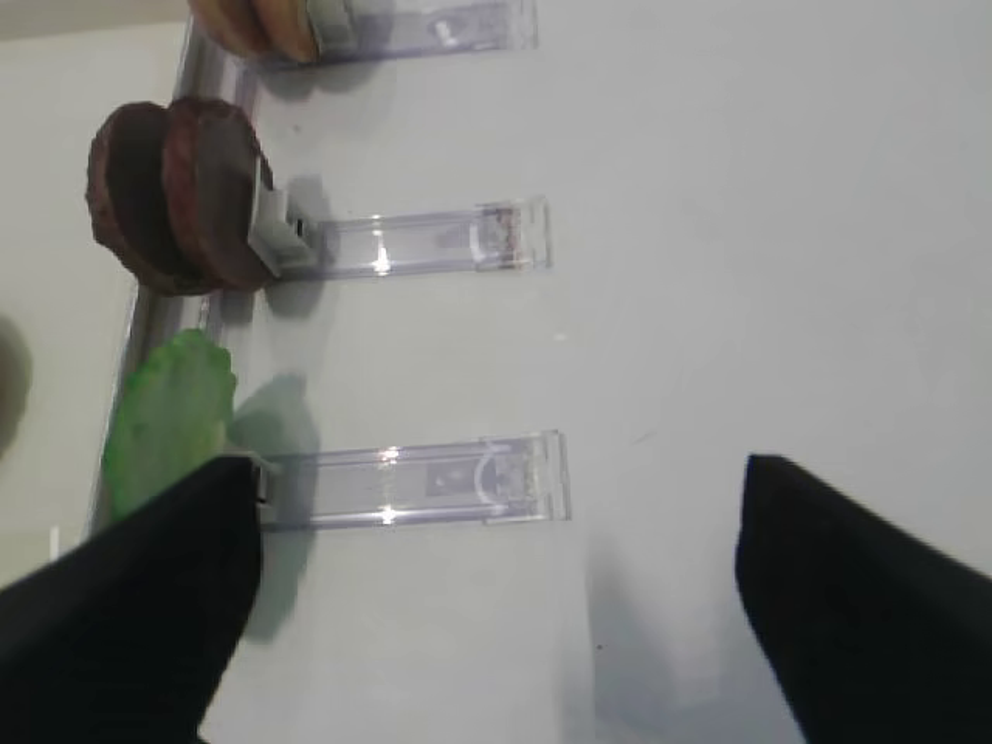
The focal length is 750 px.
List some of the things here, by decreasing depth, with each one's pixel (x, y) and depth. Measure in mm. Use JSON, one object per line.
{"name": "clear plastic strip", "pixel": [352, 30], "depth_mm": 440}
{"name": "clear plastic strip", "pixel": [509, 234], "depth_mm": 388}
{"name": "clear plastic strip", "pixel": [487, 481], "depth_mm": 337}
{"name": "brown toy patty", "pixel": [211, 151], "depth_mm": 323}
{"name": "brown toy patty", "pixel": [126, 199], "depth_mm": 322}
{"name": "green plastic lettuce", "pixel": [172, 417], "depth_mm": 279}

